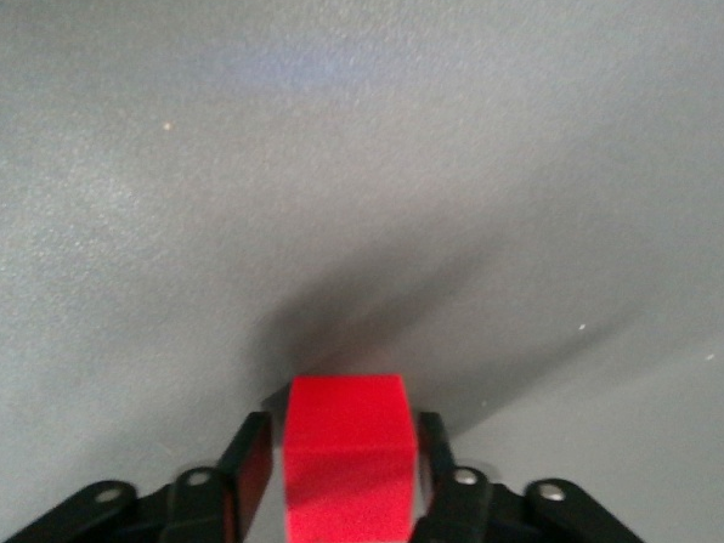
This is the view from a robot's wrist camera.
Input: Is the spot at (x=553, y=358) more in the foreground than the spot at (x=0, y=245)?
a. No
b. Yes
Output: a. No
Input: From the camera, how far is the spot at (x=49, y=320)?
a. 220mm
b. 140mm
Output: b. 140mm
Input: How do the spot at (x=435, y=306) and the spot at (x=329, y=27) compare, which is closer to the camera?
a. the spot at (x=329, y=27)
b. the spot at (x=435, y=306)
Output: a. the spot at (x=329, y=27)
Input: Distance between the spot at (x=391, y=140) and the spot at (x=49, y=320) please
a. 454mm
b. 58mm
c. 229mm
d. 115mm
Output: d. 115mm
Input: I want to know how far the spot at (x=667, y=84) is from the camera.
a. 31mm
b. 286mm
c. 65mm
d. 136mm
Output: d. 136mm
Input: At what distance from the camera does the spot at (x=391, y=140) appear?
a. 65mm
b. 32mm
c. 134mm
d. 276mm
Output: c. 134mm
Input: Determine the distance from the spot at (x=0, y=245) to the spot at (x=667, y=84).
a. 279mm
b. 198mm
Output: b. 198mm
